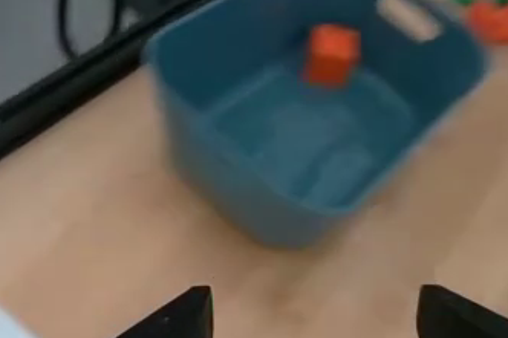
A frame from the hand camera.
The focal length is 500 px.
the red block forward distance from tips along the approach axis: 28.4 centimeters
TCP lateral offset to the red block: right: 3.6 centimeters
